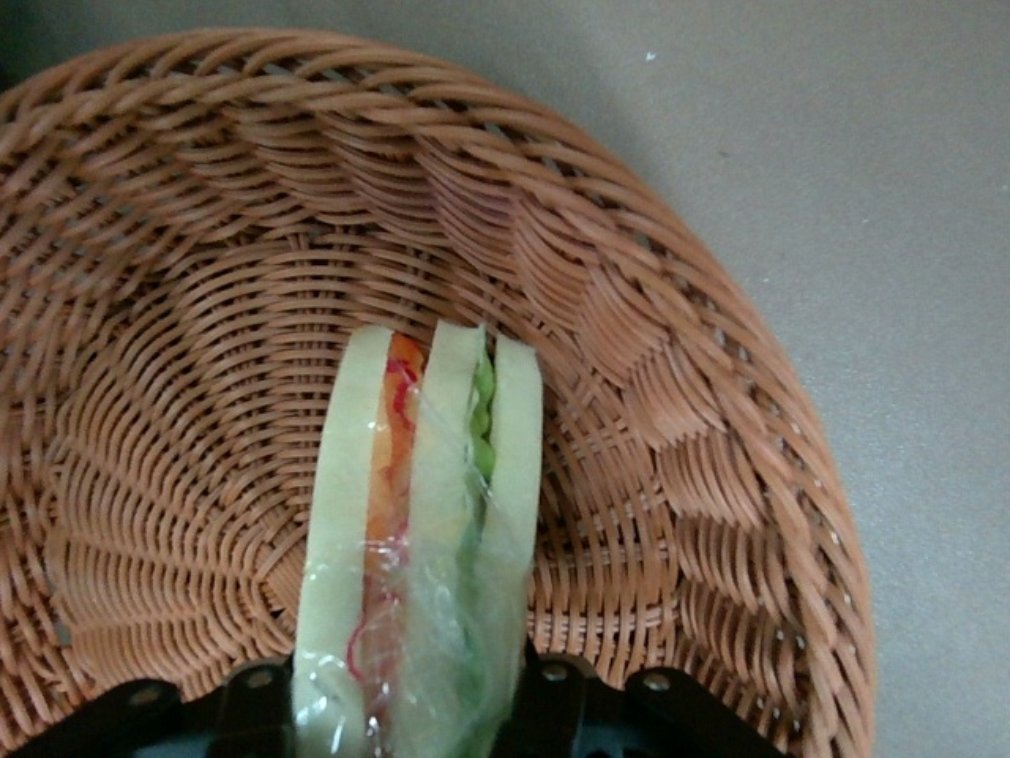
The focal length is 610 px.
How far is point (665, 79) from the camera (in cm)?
16.5
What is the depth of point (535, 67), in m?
0.172
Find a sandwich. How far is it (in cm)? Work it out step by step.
Pixel: (426, 493)
Endpoints: (308, 533), (531, 555)
Size in the image = sqrt((531 - 308)^2 + (555 - 533)^2) = 224 px
Real size: about 4.5 cm
Depth = focal length * real size / size in the image = 610 * 4.5 / 224 = 12.3 cm
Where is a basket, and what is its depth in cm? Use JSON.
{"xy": [229, 198], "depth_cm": 17.5}
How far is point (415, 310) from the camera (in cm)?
18.2
